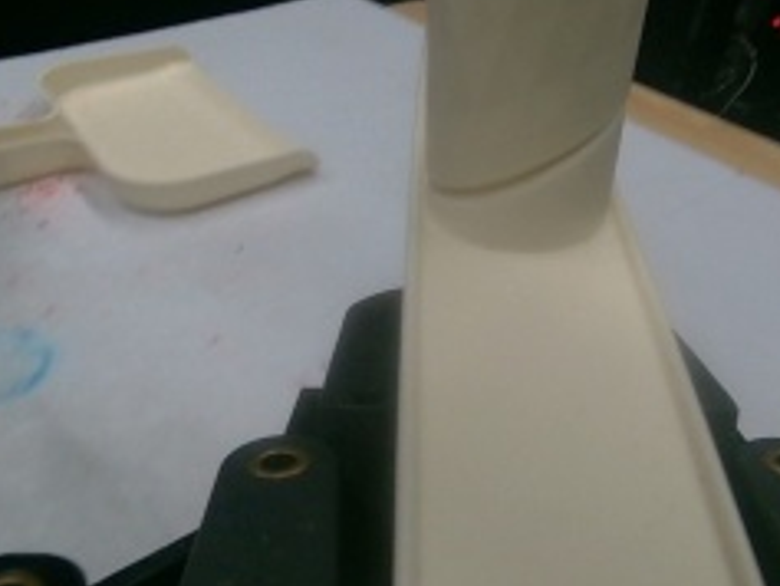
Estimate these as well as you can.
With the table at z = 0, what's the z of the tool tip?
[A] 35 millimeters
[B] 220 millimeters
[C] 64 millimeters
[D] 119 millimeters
[D] 119 millimeters

